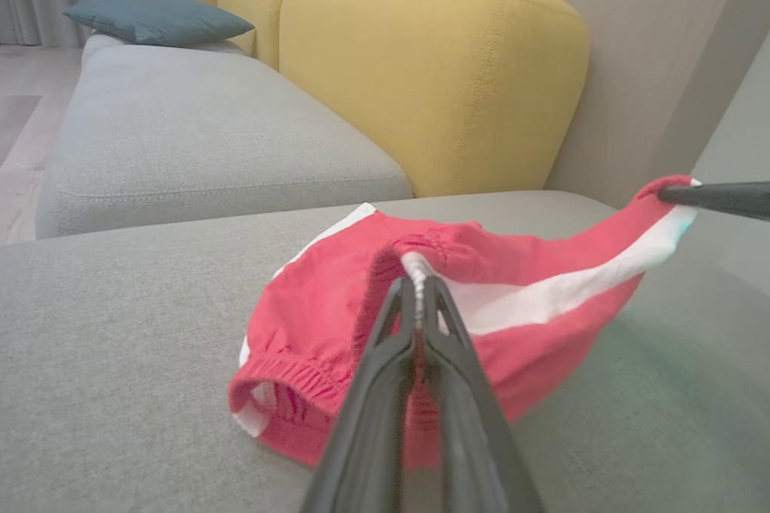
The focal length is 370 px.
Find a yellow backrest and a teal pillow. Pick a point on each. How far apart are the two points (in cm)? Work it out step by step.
Yellow backrest: at (442, 58), depth ≈ 65.6 cm
Teal pillow: at (165, 20), depth ≈ 124.1 cm
Difference in the image plane ≈ 103.2 cm
Depth difference = 124.1 − 65.6 = 58.5 cm
Total distance = √(difference in the image plane² + depth difference²) = √(103.2² + 58.5²) = 118.6 cm
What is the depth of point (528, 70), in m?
0.636
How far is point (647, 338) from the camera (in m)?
0.344
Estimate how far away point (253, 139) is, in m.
0.615
